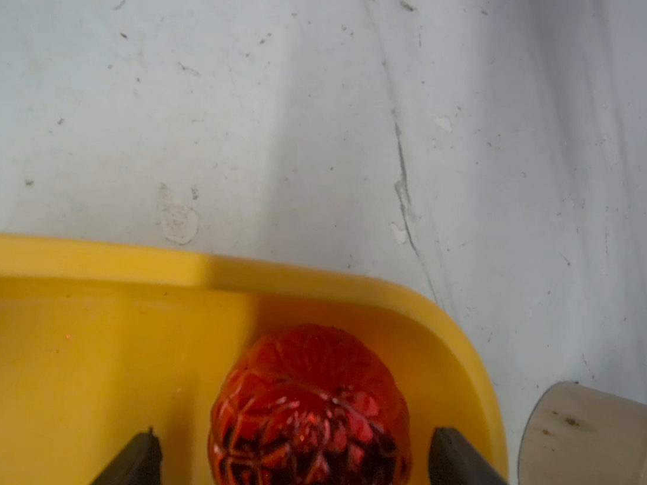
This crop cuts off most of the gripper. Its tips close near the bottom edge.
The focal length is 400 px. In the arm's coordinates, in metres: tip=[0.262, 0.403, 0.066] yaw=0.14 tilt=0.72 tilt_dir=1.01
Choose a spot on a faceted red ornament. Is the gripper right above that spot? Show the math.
Faceted red ornament: at (308, 445)
Where the gripper would land: (292, 453)
Gap right in the image ≈ 0.003 m
Gap up in the image ≈ 0.002 m
Image right, in the arm's axes = (cos(yaw), sin(yaw)) = (cos(0.14), sin(0.14)) = (0.990, 0.140)
Image up, in the arm's axes = (-sin(yaw), cos(yaw)) = (-0.140, 0.990)
Move = gap right * image right + gap up * image up = 0.003 * (0.990, 0.140) + 0.002 * (-0.140, 0.990) = (0.003, 0.002) m
Goal = tip + move = (0.262, 0.403) + (0.003, 0.002) = (0.265, 0.405) m
Distance to move = sqrt(0.003^2 + 0.002^2) = 0.004 m
Lined up (within 0.02 m)? 0.004 < 0.02, so yes
